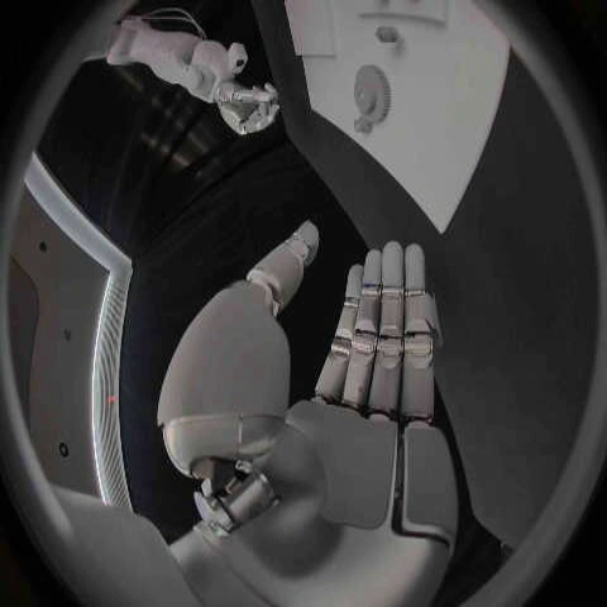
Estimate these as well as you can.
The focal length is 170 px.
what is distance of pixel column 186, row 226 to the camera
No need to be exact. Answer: 153cm.
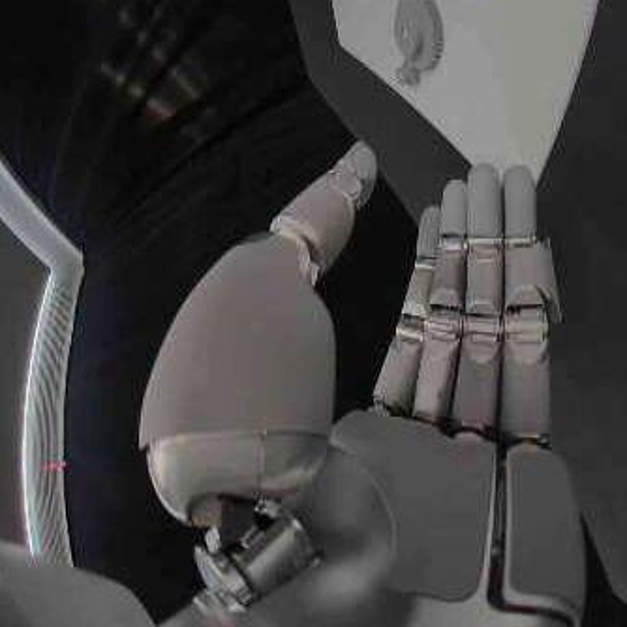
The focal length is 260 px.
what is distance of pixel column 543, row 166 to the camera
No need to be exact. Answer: 12cm.
